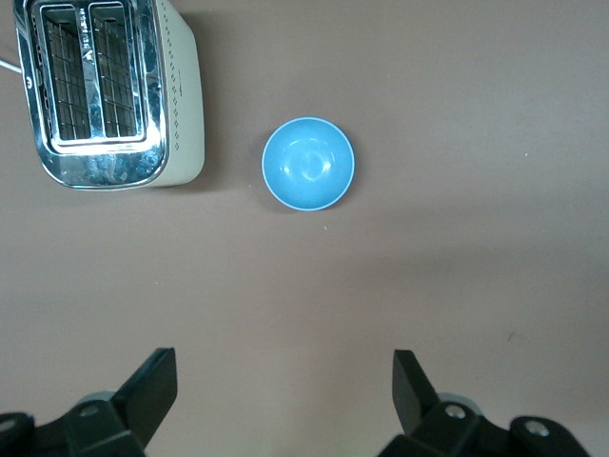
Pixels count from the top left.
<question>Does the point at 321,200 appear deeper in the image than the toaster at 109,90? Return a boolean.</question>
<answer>True</answer>
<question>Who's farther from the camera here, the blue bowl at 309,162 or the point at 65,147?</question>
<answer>The blue bowl at 309,162.</answer>
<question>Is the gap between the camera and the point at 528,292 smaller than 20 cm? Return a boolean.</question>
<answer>False</answer>
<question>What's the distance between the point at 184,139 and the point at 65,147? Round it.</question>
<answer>Around 13 cm.</answer>
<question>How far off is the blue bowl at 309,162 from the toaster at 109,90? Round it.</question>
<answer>Around 28 cm.</answer>
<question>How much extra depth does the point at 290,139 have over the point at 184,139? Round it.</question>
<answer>Around 9 cm.</answer>
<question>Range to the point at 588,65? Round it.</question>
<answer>Around 57 cm.</answer>
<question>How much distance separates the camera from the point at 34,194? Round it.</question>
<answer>Around 60 cm.</answer>
